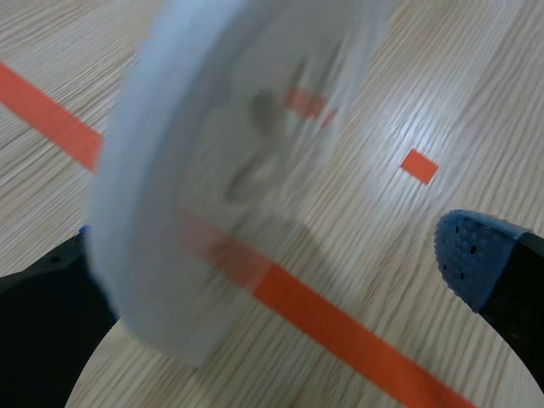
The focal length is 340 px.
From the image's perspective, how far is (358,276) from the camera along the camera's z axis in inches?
6.87

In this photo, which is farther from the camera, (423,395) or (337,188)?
(337,188)

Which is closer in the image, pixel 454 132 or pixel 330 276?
pixel 330 276

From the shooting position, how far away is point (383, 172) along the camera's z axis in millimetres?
206

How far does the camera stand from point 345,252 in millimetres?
180

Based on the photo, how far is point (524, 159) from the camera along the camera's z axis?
0.223 m

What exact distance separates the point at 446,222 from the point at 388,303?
8.3 cm

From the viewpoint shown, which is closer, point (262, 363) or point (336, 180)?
point (262, 363)

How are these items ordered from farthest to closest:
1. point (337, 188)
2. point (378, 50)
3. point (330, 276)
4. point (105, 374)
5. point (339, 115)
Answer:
1. point (378, 50)
2. point (339, 115)
3. point (337, 188)
4. point (330, 276)
5. point (105, 374)

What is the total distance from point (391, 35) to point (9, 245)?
0.286 m

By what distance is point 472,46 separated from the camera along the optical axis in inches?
10.63

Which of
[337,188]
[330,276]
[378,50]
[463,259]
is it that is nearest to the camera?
[463,259]

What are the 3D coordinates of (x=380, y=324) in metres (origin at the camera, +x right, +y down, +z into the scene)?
(0.053, 0.059, 0.165)

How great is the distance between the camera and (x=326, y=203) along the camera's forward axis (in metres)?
0.192

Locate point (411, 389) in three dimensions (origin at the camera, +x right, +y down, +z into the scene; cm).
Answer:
(6.5, 8.6, 15.3)

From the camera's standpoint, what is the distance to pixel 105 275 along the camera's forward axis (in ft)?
0.282

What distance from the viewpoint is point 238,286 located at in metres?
0.166

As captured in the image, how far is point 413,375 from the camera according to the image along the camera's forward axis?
0.155 meters

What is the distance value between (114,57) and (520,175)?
27.6cm

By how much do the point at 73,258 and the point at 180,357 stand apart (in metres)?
0.091

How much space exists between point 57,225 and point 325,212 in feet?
0.458

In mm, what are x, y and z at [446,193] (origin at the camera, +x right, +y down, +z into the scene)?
(106, -7, 204)

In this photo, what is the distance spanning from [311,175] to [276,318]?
84 mm
